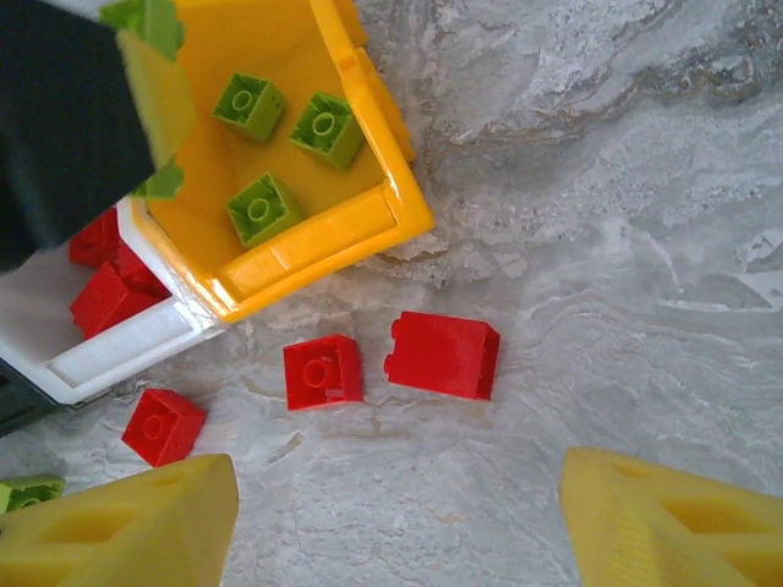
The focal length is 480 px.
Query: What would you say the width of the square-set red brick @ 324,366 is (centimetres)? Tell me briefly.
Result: About 3.7 centimetres, judging by the image.
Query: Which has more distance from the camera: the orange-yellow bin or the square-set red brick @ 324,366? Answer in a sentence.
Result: The orange-yellow bin is further away.
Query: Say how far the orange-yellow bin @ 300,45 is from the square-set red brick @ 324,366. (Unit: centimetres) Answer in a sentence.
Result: My estimate is 21.0 centimetres.
